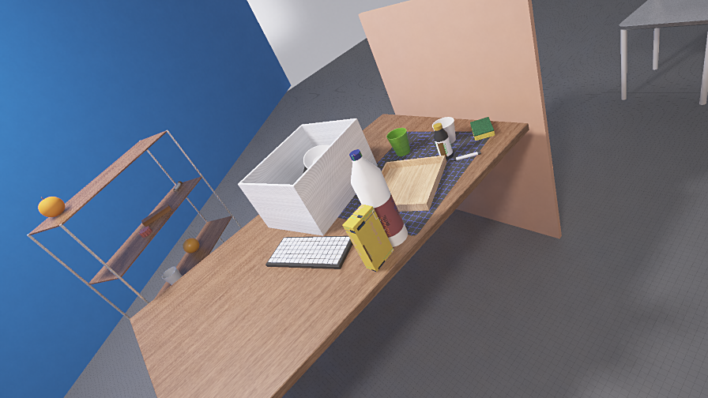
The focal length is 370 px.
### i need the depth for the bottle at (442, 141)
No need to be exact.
I'd estimate 1.3m.

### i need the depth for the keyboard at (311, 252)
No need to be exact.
I'd estimate 1.2m.

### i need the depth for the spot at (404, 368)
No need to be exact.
I'd estimate 1.5m.

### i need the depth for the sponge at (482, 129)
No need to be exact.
I'd estimate 1.4m.

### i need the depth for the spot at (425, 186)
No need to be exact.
I'd estimate 1.3m.

